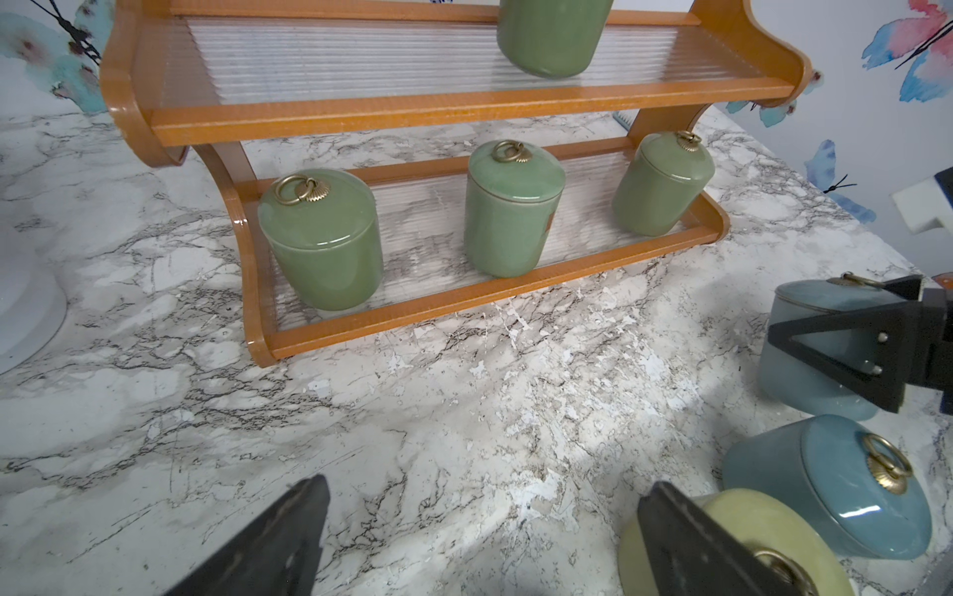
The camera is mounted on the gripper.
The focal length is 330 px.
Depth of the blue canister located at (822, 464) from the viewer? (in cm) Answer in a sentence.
The blue canister located at (822, 464) has a depth from the camera of 20.2cm.
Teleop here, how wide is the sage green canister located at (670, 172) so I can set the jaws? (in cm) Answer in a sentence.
Side to side, the width of the sage green canister located at (670, 172) is about 7.1cm.
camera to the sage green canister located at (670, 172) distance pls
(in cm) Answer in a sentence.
Looking through the camera, the sage green canister located at (670, 172) is about 31.5cm away.
